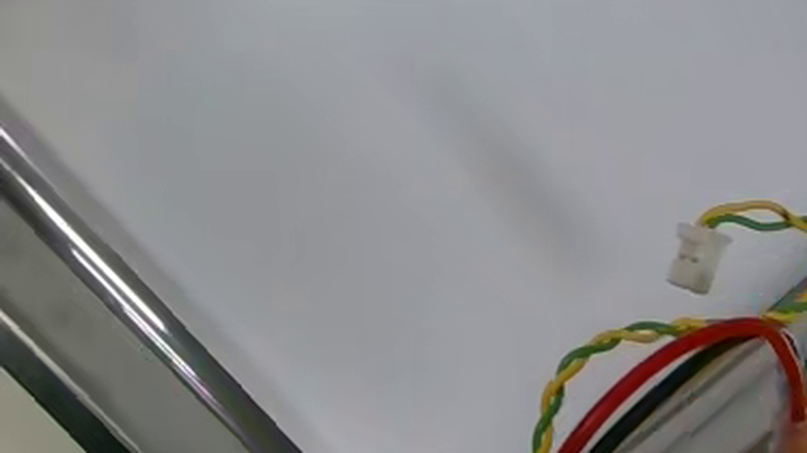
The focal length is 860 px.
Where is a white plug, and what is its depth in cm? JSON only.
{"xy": [700, 253], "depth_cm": 19.9}
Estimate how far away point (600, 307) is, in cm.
20.8
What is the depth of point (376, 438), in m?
0.227
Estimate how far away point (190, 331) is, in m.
0.229
